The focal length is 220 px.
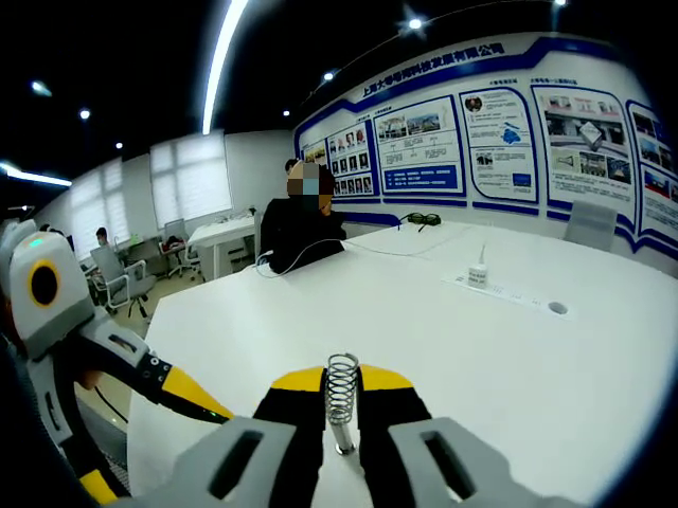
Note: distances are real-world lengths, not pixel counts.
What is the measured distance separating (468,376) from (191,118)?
4.96 metres

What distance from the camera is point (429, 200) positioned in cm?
229.0

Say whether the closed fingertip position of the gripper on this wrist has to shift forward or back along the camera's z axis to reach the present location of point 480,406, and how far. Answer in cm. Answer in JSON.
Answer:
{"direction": "forward", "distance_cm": 2.1}

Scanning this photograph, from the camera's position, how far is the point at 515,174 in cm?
139.2

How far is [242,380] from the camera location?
219 mm

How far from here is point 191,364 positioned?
240 millimetres

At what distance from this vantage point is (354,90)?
8.279 feet

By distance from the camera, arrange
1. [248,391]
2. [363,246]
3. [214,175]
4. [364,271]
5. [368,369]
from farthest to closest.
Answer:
[214,175]
[363,246]
[364,271]
[248,391]
[368,369]

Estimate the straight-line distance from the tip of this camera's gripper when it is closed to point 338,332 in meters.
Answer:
0.18

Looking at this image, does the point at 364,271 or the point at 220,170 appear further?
the point at 220,170

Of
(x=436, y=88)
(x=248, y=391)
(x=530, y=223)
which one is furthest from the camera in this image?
(x=436, y=88)

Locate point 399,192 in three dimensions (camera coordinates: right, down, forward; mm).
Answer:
(705, -863, 2599)

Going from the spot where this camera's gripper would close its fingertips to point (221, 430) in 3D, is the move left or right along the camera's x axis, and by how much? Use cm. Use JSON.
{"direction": "left", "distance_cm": 4.1}

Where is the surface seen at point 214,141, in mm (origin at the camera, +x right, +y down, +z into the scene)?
(-2585, -2431, 3457)

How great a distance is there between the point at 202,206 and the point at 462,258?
4485mm

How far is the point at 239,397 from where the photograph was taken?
0.635ft

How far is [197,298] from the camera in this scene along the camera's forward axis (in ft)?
1.50

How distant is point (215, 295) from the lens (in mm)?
464

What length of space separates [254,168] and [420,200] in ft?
11.14

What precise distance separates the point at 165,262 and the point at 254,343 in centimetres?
432.3

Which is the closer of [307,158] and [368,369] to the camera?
[368,369]

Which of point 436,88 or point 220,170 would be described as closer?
point 436,88

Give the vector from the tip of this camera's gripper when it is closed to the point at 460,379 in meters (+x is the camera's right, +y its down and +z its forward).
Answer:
(0.120, 0.062, 0.062)

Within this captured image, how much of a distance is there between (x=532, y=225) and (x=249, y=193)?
181.05 inches

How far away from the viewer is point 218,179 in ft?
12.14

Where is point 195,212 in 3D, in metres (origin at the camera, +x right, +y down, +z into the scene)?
(-2.868, -0.967, 3.573)

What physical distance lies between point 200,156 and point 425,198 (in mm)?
4122
